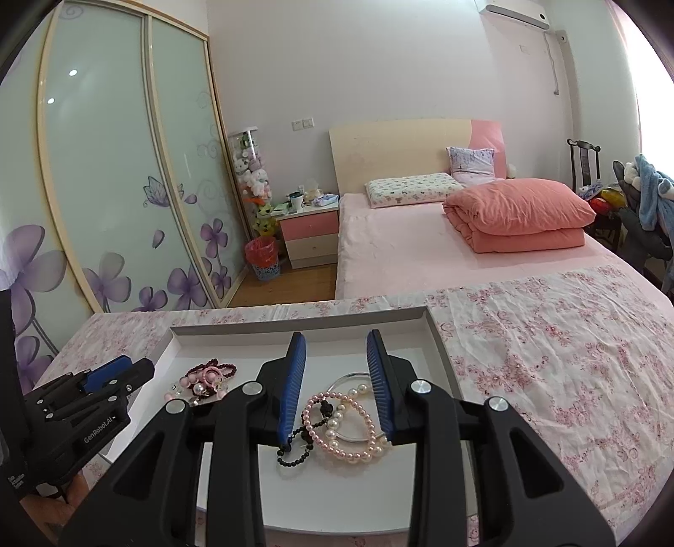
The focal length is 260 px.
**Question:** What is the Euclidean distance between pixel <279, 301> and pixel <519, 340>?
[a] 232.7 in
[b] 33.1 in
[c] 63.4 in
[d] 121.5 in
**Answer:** [c]

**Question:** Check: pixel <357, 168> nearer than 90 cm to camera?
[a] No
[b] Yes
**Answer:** [a]

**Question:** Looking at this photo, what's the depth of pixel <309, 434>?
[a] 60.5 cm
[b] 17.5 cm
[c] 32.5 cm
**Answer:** [b]

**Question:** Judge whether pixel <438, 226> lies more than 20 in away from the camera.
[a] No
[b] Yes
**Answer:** [b]

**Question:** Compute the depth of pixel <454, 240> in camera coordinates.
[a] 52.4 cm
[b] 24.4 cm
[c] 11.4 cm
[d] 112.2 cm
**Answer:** [d]

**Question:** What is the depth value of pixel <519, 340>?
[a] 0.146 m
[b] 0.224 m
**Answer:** [b]

